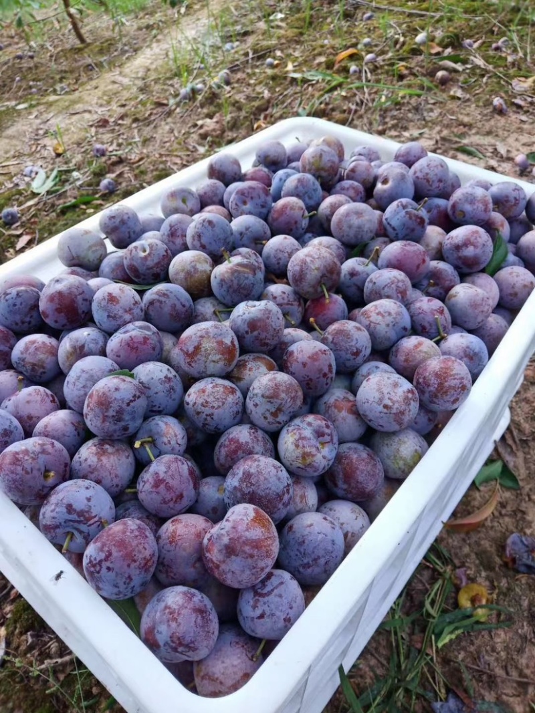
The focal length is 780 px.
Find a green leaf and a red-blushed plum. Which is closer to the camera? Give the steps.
Green leaf: pixel (497, 255), depth ≈ 69.5 cm
Red-blushed plum: pixel (120, 559), depth ≈ 47.3 cm
Compare the depths: 47.3 < 69.5
Closer to the camera: red-blushed plum
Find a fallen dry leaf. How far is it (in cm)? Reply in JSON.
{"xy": [474, 516], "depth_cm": 71.0}
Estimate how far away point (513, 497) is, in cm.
75.5
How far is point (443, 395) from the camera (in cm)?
55.9
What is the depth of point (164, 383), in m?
0.549
